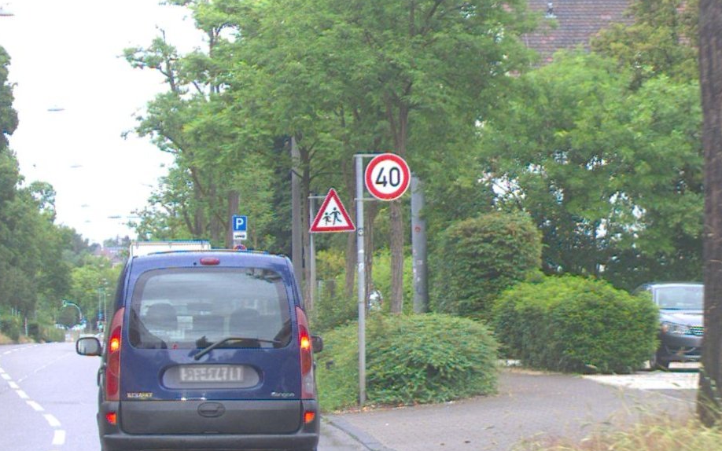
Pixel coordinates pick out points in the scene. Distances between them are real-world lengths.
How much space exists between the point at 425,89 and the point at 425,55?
5155mm

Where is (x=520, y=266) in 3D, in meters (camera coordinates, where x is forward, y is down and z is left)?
(53.45, 0.81, -3.16)

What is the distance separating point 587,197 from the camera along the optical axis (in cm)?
5856

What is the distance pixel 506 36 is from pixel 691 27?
24006 mm

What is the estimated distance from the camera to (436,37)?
3697cm

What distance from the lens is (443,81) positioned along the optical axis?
35.3 m

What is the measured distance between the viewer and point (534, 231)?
53168 millimetres

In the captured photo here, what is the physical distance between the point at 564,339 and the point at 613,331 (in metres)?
2.50

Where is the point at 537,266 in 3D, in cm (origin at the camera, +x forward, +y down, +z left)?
(5294, 80, -346)

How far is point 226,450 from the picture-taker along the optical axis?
62.2 ft

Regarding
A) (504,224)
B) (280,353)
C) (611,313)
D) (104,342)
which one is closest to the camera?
(280,353)

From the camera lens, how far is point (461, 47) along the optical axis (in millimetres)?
35730

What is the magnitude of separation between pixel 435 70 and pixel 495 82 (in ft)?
4.36

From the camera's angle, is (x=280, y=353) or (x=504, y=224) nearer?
(x=280, y=353)

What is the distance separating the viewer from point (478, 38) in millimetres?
35709

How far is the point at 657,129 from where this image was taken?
57.1 m

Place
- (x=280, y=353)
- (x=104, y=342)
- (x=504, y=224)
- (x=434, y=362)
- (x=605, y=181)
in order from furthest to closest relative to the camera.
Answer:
(x=605, y=181) > (x=504, y=224) > (x=434, y=362) > (x=104, y=342) > (x=280, y=353)

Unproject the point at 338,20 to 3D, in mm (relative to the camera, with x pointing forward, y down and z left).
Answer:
(36528, -2750, 303)

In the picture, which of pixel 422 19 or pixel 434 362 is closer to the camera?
pixel 434 362

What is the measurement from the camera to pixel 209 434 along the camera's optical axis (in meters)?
19.0

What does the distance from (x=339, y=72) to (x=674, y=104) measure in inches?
913

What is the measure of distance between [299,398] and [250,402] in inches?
13.7

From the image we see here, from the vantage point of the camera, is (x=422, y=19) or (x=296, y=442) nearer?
(x=296, y=442)
